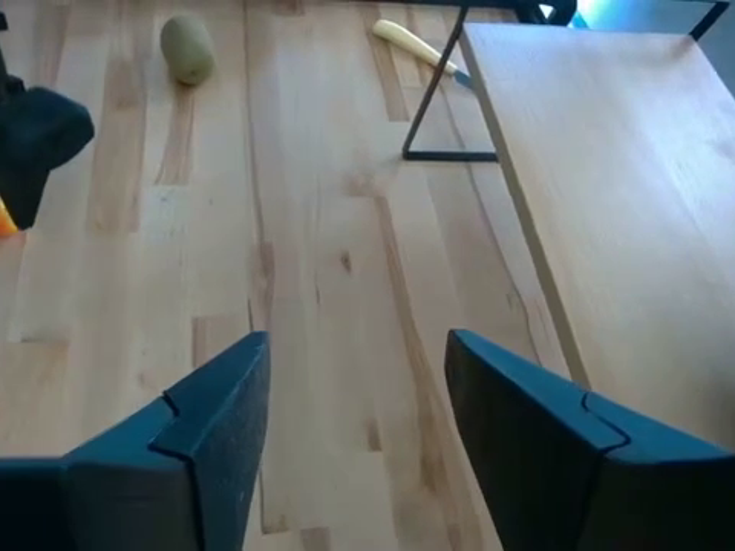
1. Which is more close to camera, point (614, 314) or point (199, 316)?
point (614, 314)
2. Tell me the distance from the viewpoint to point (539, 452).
7.6 centimetres
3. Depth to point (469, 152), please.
51.6 centimetres
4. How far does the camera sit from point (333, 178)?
46.5 centimetres
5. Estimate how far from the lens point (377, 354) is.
39.1 centimetres
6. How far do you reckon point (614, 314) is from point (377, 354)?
17.4 centimetres
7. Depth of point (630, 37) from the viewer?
40.4 centimetres
